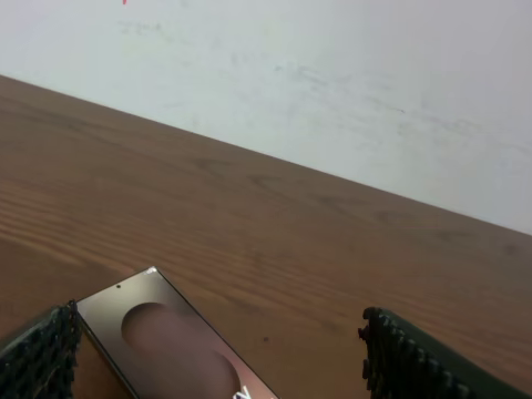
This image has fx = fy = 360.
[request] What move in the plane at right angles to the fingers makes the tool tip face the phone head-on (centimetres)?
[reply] 4.0 cm to the left and 13.8 cm down in the gripper frame.
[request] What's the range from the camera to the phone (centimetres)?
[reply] Somewhere near 25.1 cm.
